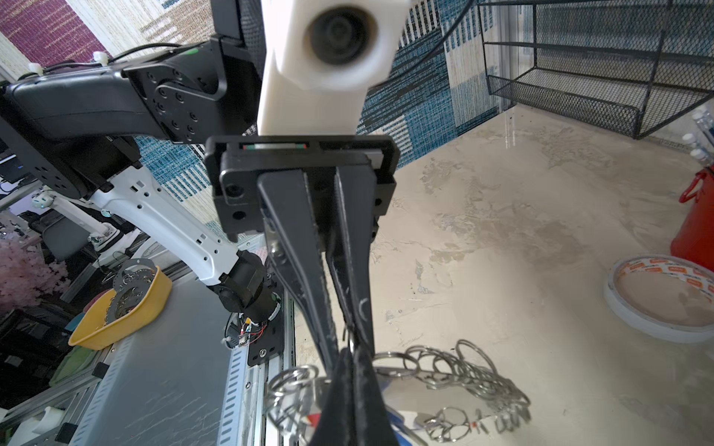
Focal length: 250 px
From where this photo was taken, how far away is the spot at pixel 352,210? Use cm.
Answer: ~11.4 cm
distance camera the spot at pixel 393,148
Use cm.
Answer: ~14.4 cm
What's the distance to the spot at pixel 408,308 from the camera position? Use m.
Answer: ~0.412 m
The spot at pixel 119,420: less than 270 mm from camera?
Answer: No
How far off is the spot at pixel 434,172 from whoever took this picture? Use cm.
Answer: ~62.9 cm
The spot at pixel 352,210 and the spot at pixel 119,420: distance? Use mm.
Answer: ~709 mm
